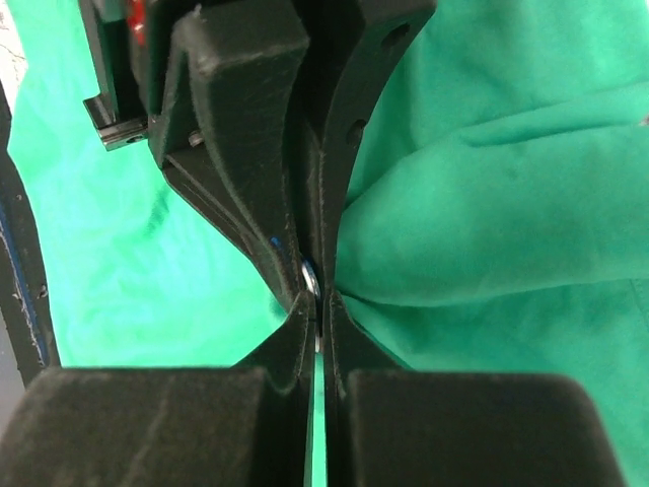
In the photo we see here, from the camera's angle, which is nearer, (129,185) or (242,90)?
(242,90)

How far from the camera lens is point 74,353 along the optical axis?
32.8 cm

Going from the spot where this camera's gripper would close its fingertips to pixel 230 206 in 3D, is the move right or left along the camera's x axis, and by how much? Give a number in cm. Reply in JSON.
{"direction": "left", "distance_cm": 3.0}

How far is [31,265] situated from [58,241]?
8.3 centimetres

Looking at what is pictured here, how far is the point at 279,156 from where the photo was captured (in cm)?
10.5

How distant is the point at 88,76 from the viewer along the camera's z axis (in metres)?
0.270

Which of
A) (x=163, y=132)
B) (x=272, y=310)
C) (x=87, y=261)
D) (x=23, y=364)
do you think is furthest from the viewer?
(x=23, y=364)

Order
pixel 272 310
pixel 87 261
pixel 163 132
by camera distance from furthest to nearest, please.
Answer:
pixel 87 261, pixel 272 310, pixel 163 132

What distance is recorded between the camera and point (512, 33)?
15.5 cm

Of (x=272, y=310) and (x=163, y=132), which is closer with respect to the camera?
(x=163, y=132)

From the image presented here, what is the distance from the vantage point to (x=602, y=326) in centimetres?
15.3

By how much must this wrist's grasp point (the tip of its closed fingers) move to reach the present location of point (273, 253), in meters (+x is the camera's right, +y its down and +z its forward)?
(-0.016, -0.017, -0.018)

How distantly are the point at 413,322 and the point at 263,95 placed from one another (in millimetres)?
125

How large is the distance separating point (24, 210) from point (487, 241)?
405mm

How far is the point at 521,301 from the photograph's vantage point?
0.546 ft

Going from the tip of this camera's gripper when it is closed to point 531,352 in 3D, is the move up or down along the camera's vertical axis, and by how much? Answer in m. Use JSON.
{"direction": "down", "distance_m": 0.024}

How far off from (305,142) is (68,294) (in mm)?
296

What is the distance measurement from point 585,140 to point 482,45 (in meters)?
0.060

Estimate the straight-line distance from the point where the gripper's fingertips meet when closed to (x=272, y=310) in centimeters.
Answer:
8.4

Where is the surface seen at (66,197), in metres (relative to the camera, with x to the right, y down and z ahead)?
(-0.201, -0.039, 0.307)

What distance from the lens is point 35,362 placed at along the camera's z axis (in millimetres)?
389

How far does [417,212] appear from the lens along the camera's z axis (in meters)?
0.156

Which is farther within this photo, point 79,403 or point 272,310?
point 272,310

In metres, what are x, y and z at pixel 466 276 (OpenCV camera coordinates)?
(0.054, 0.011, 0.150)

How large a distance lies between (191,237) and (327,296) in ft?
0.493

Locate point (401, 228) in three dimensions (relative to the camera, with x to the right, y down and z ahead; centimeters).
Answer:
(3.0, -0.8, 15.9)

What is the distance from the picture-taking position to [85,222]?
0.297 m
